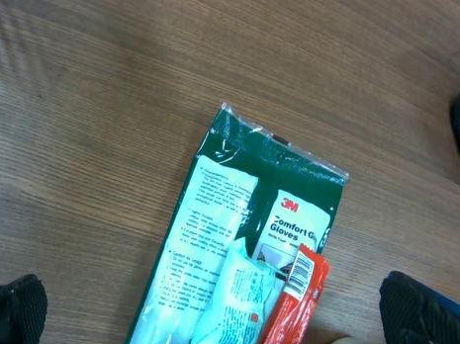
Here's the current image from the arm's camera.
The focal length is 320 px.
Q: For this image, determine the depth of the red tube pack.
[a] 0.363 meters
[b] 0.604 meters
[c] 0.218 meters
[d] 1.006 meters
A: c
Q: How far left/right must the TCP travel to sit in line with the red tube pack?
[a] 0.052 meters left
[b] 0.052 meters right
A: b
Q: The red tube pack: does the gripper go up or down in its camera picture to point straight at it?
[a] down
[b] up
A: a
